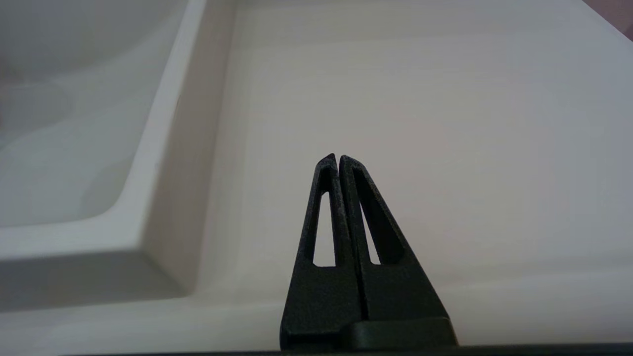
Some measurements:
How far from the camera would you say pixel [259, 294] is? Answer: roughly 0.20 m
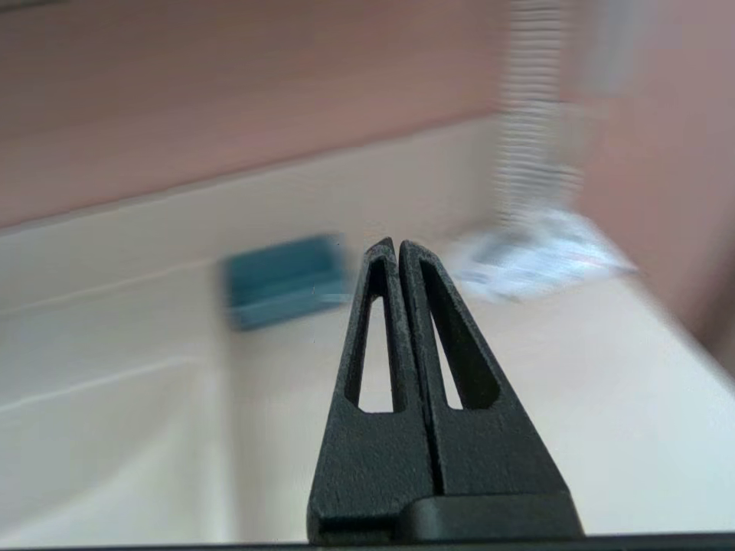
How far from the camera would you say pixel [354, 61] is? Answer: roughly 0.41 m
